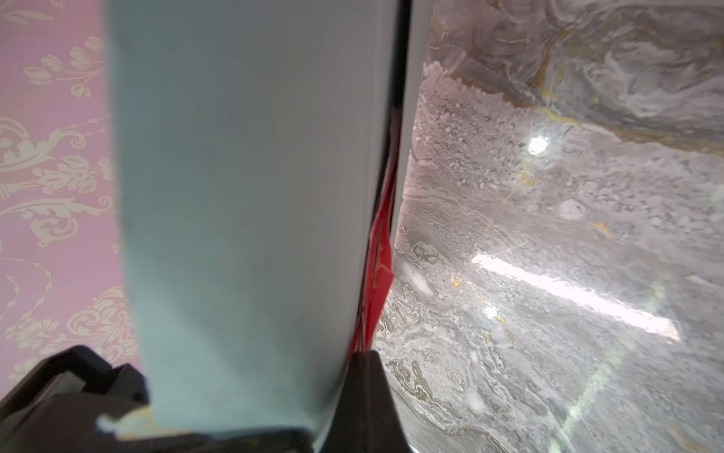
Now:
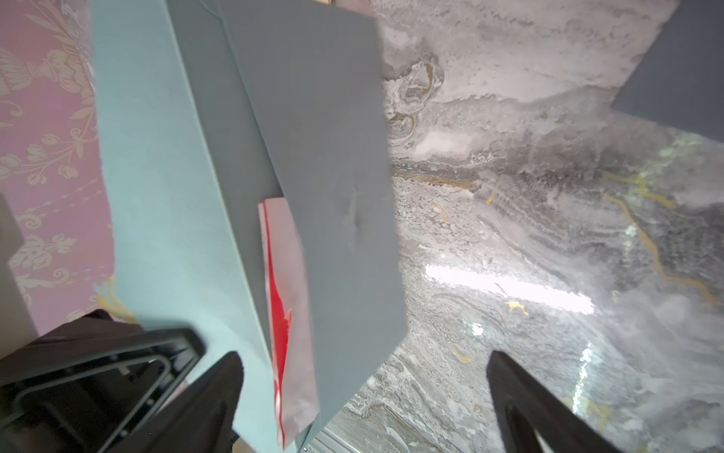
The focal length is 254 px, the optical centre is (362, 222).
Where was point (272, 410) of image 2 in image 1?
moved
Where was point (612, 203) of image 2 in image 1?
out of view
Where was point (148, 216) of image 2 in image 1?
moved
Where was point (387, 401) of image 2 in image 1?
[495, 434]
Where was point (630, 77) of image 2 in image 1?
out of view
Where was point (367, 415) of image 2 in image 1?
[453, 433]
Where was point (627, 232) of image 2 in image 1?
out of view
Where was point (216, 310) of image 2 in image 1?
moved
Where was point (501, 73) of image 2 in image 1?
out of view
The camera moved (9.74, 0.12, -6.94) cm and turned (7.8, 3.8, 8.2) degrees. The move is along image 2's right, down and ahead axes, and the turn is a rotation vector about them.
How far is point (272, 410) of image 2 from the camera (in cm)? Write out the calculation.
Match in image 1: it moved, so can't triangulate
Estimated depth ≈ 12.1 cm
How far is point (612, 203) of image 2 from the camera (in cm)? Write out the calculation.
Match in image 1: out of view, so can't triangulate
Estimated depth ≈ 12.2 cm
